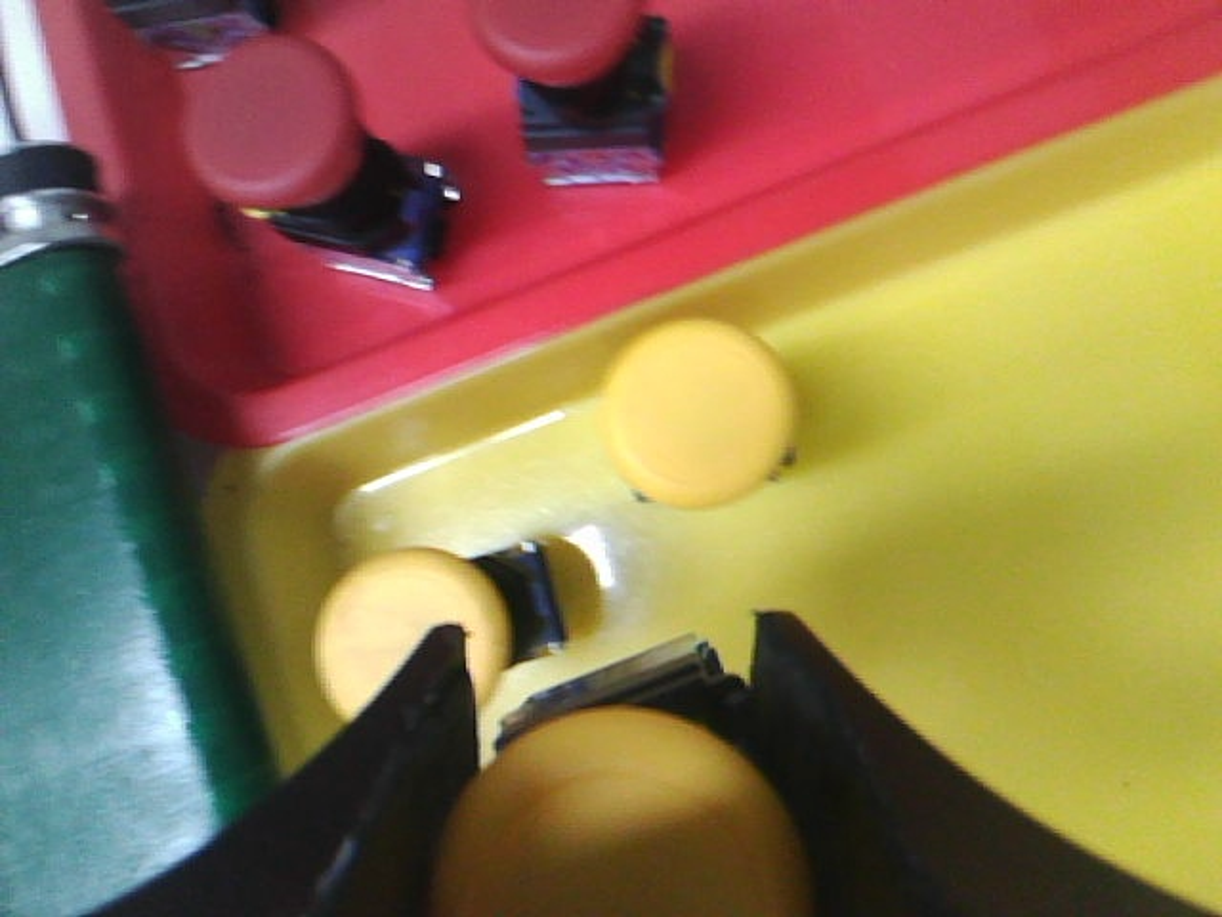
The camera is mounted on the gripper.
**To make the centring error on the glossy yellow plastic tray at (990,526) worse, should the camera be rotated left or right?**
Left.

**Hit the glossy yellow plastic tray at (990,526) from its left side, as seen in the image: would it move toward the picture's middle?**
No.

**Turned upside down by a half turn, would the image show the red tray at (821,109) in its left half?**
Yes.

